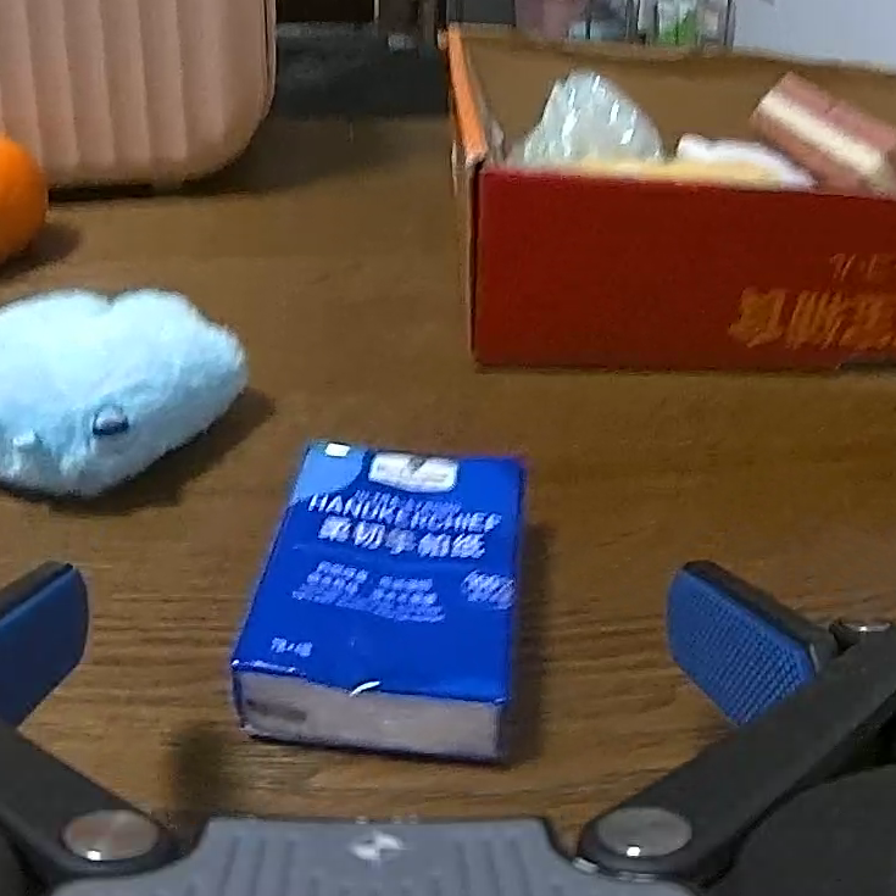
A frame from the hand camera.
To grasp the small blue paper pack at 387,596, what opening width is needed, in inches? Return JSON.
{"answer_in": 2.1}
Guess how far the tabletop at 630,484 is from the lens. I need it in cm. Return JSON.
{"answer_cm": 24.5}
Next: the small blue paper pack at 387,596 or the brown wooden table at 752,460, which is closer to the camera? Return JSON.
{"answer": "small blue paper pack"}
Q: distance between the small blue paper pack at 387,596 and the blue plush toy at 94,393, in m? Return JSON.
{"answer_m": 0.097}
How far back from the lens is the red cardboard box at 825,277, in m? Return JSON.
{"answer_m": 0.270}
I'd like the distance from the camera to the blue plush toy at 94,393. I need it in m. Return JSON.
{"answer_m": 0.226}
